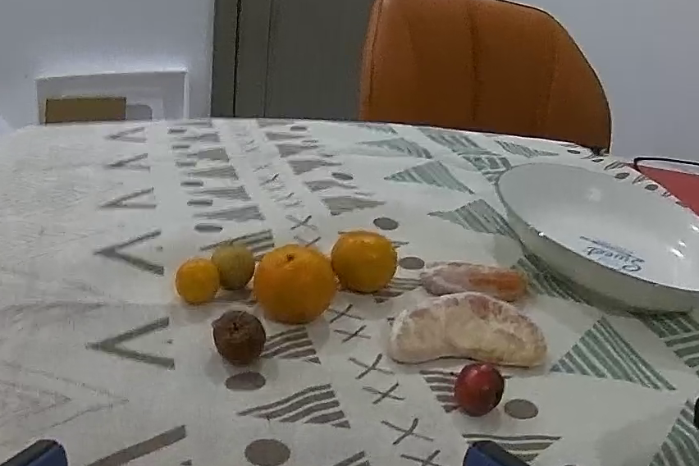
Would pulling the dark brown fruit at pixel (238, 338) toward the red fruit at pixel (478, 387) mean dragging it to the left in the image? no
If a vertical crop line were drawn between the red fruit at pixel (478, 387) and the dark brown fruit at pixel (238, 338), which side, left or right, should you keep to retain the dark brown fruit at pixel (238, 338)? left
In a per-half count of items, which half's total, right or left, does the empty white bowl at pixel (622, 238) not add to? left
